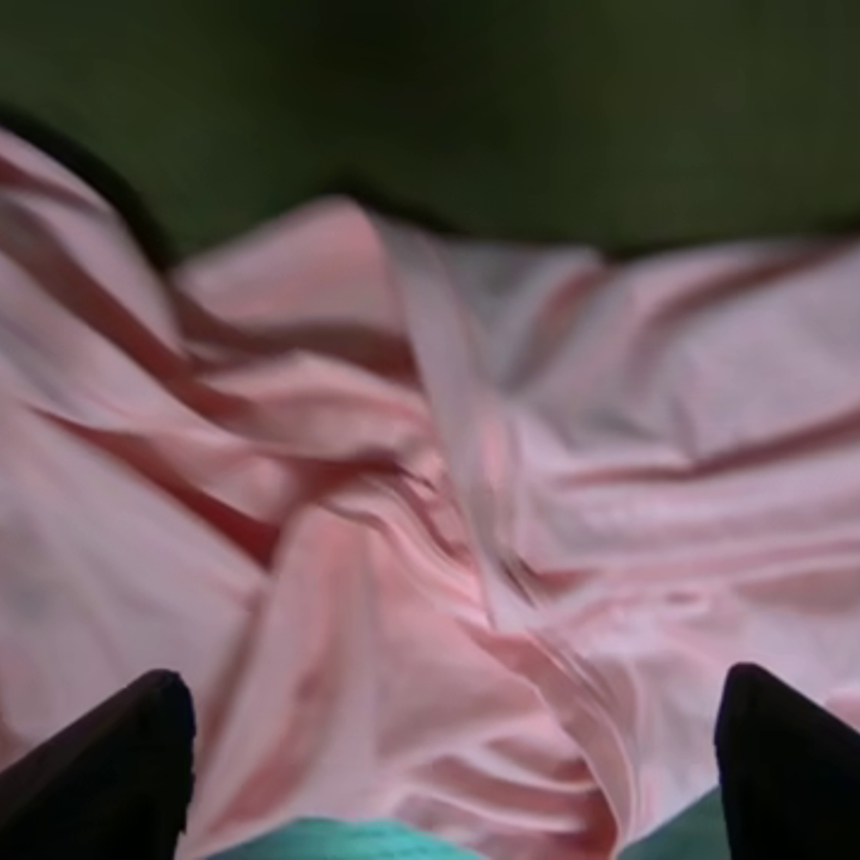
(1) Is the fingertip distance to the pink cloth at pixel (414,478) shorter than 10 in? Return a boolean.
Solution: true
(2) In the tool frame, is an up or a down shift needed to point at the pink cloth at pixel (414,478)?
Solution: down
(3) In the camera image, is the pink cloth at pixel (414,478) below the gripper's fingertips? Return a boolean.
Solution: false
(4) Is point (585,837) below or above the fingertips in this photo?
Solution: below
